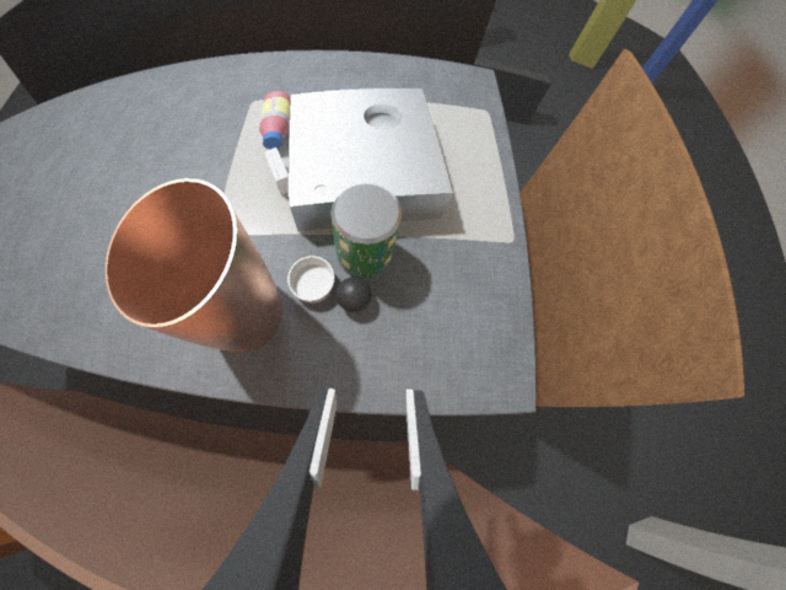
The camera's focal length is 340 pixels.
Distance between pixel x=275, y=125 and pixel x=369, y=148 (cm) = 16
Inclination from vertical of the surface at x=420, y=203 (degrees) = 0
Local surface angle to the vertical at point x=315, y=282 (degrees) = 90
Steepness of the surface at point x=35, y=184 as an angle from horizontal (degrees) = 0
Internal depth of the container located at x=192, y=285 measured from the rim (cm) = 20
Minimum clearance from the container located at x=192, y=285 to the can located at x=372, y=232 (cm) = 8
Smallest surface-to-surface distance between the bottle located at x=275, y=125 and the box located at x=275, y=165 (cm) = 2
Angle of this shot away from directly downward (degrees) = 17
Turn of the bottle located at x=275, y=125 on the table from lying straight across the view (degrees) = 84
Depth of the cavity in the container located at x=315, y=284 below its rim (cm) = 2
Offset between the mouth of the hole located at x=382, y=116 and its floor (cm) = 2
